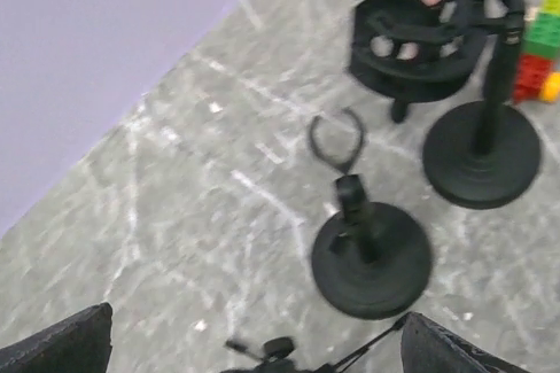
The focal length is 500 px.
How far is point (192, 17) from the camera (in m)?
0.590
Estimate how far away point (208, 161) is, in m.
0.561
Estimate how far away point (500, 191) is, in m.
0.456
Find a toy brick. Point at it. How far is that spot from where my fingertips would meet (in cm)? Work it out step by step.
Where the fingertips would meet: pixel (256, 318), depth ≈ 14.9 cm
Toy brick: pixel (546, 36), depth ≈ 44.8 cm
Forward = object depth - fingertip depth = 44.8 - 14.9 = 29.9 cm
Right of the fingertips ≈ 25.3 cm
Down from the fingertips ≈ -22.2 cm
Straight-line distance = sqrt(forward^2 + right^2 + down^2) = sqrt(29.9^2 + 25.3^2 + (-22.2)^2) = 45.0 cm
